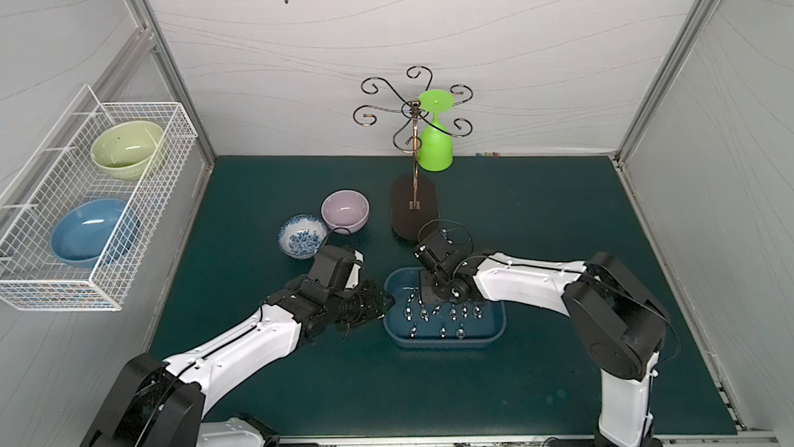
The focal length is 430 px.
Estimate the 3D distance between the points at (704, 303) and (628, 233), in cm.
22.0
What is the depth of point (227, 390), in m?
0.503
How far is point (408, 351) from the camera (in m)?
0.898
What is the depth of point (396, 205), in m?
1.107
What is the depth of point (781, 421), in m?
0.769
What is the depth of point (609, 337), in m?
0.502
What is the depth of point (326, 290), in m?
0.672
